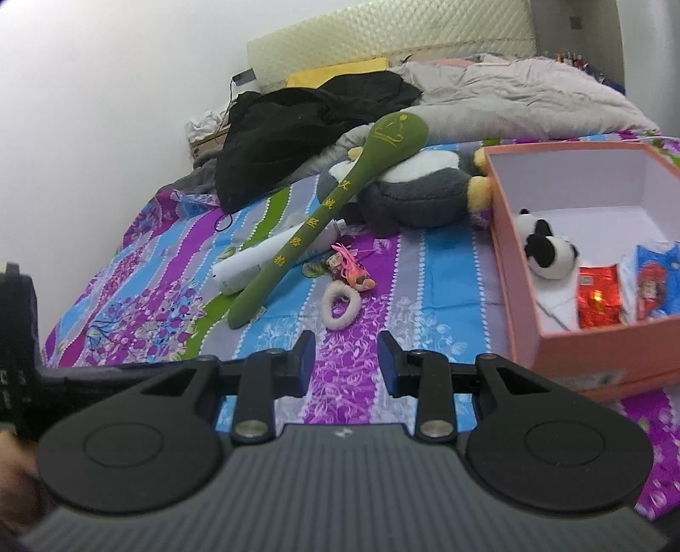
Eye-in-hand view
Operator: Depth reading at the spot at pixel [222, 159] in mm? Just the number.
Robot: 770
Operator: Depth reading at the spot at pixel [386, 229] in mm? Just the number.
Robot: 498
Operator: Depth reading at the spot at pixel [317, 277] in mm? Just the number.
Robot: 480
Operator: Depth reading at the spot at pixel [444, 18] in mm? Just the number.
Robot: 1389
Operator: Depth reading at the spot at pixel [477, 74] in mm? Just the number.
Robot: 933
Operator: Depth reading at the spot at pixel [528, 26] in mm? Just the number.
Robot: 1270
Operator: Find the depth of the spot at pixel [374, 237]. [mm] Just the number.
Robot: 514
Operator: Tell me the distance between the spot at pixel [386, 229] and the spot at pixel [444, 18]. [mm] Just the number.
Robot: 1749
